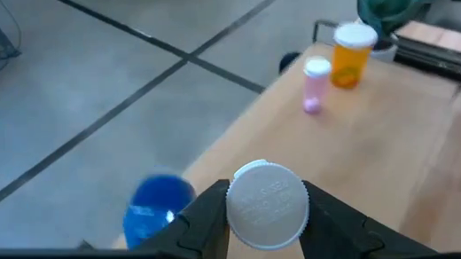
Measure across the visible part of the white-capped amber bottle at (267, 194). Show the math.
Physical size ≈ 2.6 cm
Opposite edges: (267, 161), (267, 249)
Size in the image = 249 − 161 = 88 px
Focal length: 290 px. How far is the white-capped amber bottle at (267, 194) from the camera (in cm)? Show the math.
Distance from the camera = focal length × physical size / size in the image = 290 × 2.6 / 88 = 8.6 cm
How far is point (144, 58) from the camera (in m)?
2.154
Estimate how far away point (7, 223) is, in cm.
137.0
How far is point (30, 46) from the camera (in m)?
2.383
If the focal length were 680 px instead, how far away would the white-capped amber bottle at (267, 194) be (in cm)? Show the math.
Distance from the camera = focal length × physical size / size in the image = 680 × 2.6 / 88 = 20.1 cm
